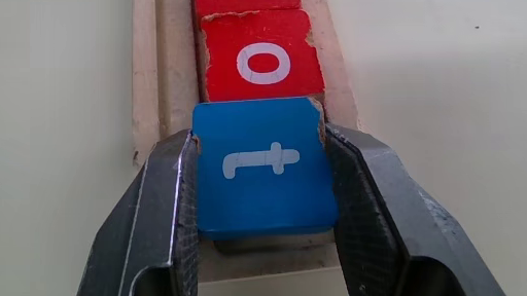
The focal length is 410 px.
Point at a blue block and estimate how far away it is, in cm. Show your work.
Location: (265, 178)
Edges: (259, 100), (269, 235)
Apparent span = sqrt((269 - 259)**2 + (235 - 100)**2) = 135 px
Physical span ~ 3.2 cm
Depth = focal length * physical span / apparent span = 410 * 3.2 / 135 = 9.7 cm
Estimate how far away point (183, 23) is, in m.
0.12
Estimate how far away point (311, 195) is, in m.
0.09
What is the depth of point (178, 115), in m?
0.11
